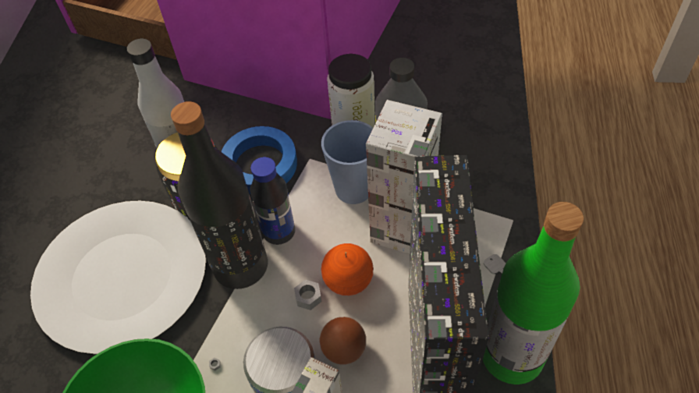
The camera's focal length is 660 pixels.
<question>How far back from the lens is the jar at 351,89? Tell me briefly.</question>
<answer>It's about 92.9 cm away.</answer>
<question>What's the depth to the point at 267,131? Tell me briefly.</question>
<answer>Somewhere near 101.6 cm.</answer>
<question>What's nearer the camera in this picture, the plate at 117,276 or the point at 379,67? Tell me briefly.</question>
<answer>The plate at 117,276 is closer.</answer>
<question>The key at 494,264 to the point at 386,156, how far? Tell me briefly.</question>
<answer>Roughly 24.3 cm.</answer>
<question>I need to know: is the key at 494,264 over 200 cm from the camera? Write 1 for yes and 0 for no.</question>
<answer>0</answer>
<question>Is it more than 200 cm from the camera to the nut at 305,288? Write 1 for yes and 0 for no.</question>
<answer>0</answer>
